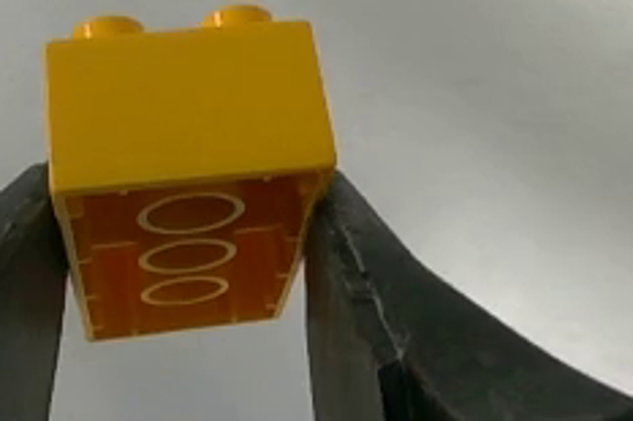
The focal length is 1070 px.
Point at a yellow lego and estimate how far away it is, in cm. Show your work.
Position in the image: (188, 134)
Opposite edges: (53, 183), (331, 155)
Span in the image = sqrt((331 - 53)^2 + (183 - 155)^2) = 279 px
Physical span ≈ 3.1 cm
Distance from the camera = focal length * physical span / span in the image = 1070 * 3.1 / 279 = 11.9 cm
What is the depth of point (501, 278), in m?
0.351
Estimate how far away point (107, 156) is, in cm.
11.9
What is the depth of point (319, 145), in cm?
12.0
